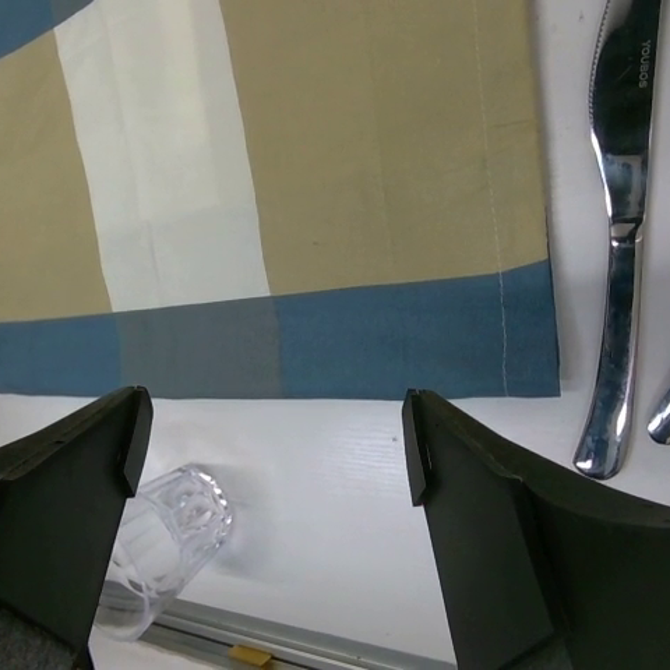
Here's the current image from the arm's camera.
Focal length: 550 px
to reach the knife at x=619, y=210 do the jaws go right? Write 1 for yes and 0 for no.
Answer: 1
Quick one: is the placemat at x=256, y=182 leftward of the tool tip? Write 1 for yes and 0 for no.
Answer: 1
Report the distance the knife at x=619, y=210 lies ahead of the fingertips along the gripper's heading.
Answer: 0.101 m.
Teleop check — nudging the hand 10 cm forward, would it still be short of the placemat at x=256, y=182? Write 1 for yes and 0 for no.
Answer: 1
